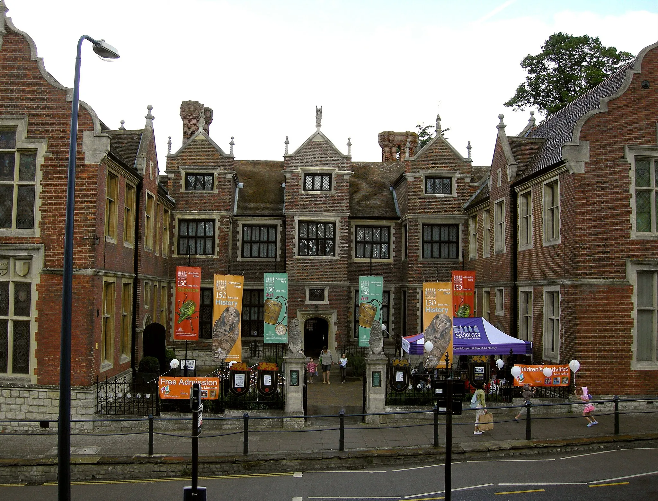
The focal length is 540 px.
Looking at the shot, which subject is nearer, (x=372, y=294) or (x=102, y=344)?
(x=102, y=344)

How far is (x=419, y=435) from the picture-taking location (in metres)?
14.2

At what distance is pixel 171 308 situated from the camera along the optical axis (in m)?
25.8

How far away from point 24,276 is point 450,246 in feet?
61.7

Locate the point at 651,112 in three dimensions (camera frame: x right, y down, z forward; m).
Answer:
(10.11, -4.31, 16.98)

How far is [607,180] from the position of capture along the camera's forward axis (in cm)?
1664

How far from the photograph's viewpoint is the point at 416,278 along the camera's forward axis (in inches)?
1045

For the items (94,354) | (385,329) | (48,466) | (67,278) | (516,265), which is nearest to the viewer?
(67,278)

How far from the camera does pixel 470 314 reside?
22.8 meters

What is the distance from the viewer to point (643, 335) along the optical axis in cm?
1673

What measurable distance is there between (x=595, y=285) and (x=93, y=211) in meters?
15.0

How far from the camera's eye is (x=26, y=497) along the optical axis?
10695 mm

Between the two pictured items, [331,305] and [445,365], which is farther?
[331,305]

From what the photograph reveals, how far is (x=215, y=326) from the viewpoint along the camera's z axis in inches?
712

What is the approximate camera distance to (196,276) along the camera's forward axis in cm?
2106

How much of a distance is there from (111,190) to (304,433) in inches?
385

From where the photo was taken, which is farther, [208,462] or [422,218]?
[422,218]

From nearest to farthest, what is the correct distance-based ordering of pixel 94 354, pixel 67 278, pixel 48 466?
pixel 67 278 → pixel 48 466 → pixel 94 354

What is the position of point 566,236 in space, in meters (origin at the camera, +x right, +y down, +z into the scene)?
(7.31, -0.44, 16.70)

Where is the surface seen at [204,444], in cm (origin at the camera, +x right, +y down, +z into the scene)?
(-312, 487, 1357)

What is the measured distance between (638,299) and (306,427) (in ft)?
35.6

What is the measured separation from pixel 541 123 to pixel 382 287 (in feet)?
33.1

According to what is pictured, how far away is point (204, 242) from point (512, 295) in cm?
1443
